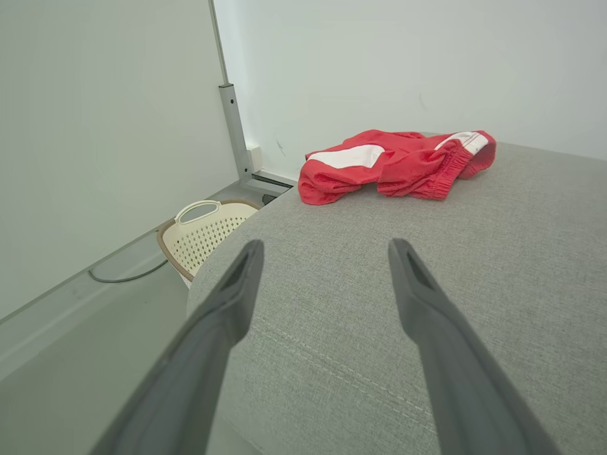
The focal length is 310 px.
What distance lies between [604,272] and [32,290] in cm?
95.6

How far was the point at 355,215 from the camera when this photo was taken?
13.62 inches

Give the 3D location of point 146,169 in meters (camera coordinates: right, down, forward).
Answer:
(-0.407, -0.149, 0.819)

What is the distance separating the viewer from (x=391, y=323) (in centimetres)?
23.2

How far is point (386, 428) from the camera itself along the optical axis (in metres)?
0.19

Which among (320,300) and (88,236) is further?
(88,236)

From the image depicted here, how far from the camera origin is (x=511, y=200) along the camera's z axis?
0.32 m

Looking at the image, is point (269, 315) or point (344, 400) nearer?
point (344, 400)

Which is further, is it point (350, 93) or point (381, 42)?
point (350, 93)

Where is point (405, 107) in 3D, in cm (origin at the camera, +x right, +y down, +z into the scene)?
(24.5, -28.9, 73.7)

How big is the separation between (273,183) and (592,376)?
1.00 meters

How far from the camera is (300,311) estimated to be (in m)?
0.26

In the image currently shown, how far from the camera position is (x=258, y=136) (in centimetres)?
107.1

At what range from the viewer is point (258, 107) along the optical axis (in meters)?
1.02

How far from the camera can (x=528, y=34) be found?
21.45 inches

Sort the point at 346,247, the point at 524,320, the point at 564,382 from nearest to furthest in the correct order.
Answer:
the point at 564,382, the point at 524,320, the point at 346,247

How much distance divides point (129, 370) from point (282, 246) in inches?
20.87

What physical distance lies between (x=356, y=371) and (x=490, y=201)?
24.4cm

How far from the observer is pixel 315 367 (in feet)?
0.73

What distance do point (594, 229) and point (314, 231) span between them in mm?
274

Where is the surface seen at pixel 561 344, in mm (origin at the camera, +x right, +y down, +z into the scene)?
(179, 81, 195)

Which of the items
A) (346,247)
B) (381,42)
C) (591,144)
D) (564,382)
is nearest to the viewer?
(564,382)

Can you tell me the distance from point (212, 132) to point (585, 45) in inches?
35.09
